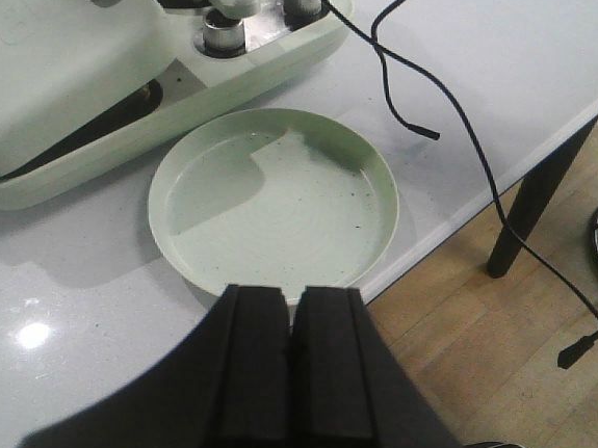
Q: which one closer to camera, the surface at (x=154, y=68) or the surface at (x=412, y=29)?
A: surface at (x=154, y=68)
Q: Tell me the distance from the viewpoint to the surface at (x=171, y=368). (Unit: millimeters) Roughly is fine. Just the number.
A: 81
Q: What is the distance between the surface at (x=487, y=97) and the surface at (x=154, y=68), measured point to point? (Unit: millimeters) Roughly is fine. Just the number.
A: 308
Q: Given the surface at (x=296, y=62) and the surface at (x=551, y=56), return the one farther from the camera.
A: surface at (x=551, y=56)
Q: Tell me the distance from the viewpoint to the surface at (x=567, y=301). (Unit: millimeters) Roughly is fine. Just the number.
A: 1224
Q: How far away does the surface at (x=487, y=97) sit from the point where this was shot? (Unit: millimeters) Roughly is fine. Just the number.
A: 480
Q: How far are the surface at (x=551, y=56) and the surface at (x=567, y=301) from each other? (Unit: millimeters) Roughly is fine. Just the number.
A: 874
